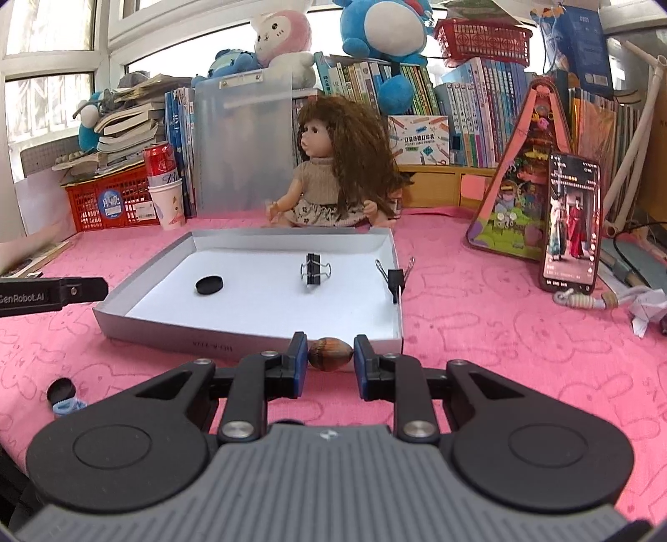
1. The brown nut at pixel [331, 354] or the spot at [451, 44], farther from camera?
the spot at [451, 44]
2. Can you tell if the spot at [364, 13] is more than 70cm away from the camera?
No.
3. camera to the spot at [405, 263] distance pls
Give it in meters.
I'd say 0.395m.
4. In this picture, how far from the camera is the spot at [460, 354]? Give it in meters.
Around 0.236m.
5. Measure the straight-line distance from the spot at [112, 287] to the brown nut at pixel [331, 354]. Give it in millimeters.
Around 394mm.
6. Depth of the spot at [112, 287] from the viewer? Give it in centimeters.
The camera is 37.1cm from the spot at [112, 287].
